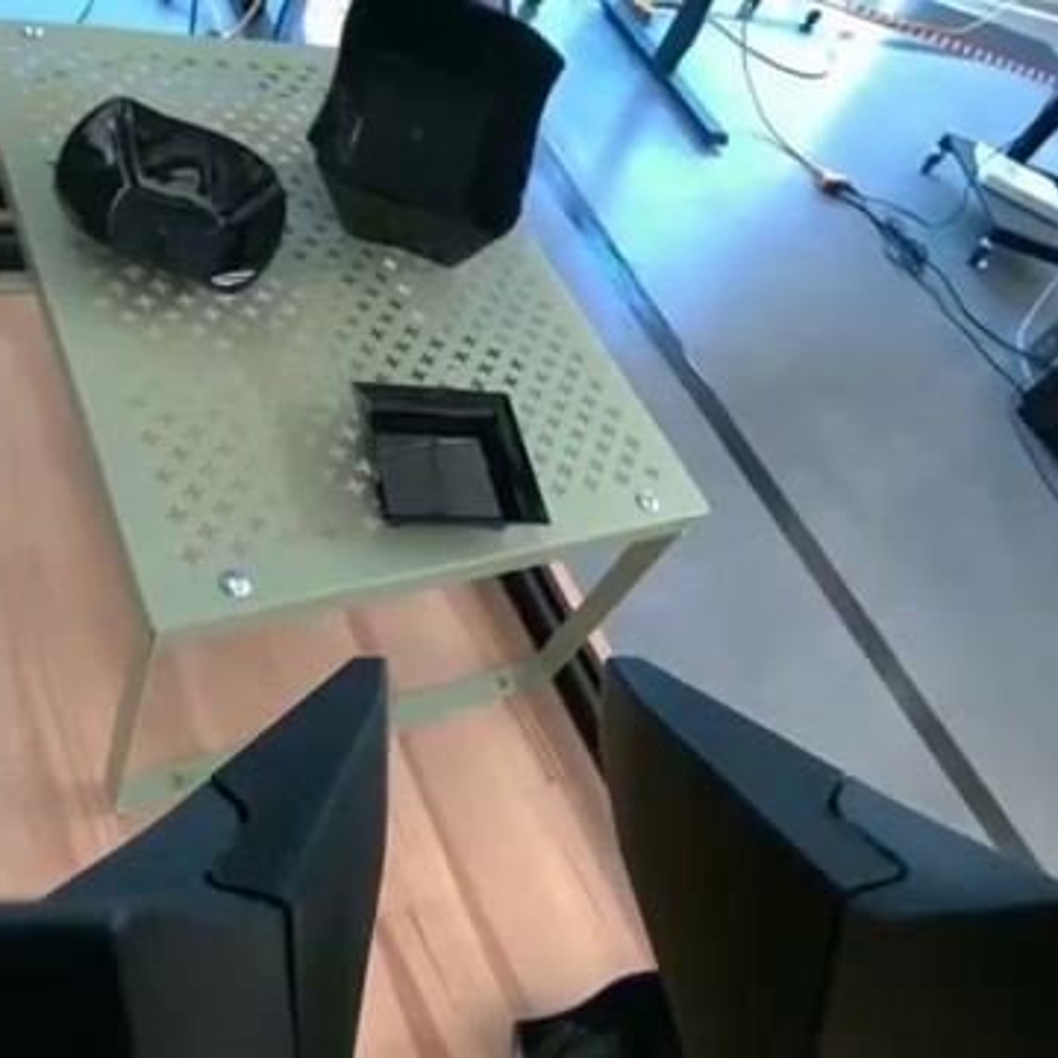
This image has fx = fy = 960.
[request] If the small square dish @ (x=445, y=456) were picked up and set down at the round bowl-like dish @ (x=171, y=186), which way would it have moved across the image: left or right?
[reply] left
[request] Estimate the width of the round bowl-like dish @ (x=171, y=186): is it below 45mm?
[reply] no
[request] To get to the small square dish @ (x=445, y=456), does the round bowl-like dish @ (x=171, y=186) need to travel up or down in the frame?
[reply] down
